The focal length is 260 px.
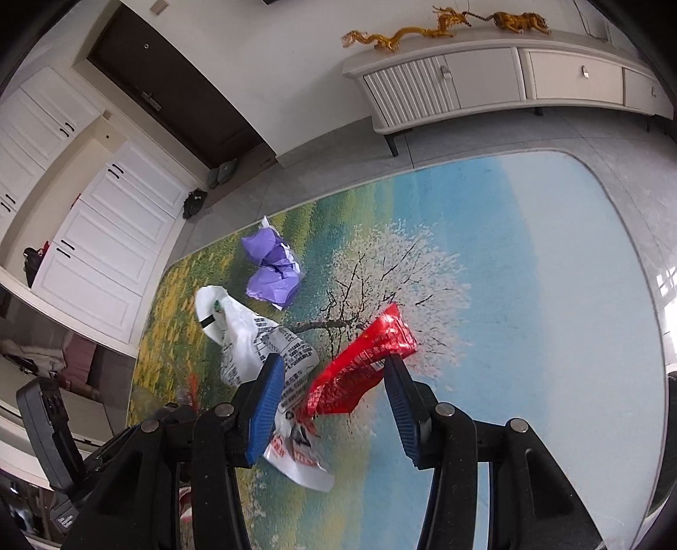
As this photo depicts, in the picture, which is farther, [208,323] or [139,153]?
[139,153]

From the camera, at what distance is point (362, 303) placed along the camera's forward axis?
0.17m

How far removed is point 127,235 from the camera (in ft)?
4.60

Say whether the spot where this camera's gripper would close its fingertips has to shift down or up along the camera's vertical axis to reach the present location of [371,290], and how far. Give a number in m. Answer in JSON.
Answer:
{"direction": "up", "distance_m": 0.039}

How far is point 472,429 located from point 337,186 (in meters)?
1.08

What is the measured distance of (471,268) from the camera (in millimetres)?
136

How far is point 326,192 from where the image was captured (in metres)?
1.04

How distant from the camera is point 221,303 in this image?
149mm

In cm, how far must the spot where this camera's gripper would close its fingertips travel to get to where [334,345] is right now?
3.4

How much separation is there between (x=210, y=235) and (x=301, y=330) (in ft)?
5.17

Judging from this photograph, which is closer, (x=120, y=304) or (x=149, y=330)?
(x=149, y=330)

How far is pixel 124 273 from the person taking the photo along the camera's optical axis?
137.3 centimetres

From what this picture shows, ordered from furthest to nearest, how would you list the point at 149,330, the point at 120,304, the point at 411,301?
the point at 120,304, the point at 149,330, the point at 411,301

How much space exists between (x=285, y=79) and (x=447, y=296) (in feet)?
4.06

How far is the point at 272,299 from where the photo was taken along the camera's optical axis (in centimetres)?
17.7

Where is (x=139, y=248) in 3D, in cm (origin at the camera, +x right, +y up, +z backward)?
(-142.2, 33.5, -149.7)

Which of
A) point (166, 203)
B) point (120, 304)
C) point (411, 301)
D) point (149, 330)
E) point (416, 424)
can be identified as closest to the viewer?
point (416, 424)

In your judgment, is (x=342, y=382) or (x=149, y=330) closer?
(x=342, y=382)

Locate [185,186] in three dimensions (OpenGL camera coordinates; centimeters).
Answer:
(-131.4, 95.5, -189.0)

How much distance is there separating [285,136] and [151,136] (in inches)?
52.30

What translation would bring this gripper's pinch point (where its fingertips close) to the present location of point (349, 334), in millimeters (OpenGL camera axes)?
(8, 12, -31)

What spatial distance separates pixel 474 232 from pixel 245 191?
161.8cm

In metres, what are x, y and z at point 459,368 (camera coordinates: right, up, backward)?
(0.064, -0.038, -0.118)

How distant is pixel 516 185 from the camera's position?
13.8 cm

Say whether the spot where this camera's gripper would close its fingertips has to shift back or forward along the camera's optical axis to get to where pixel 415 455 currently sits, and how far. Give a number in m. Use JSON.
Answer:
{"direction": "back", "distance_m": 0.063}

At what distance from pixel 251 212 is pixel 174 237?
0.98 m

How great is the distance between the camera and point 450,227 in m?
0.15
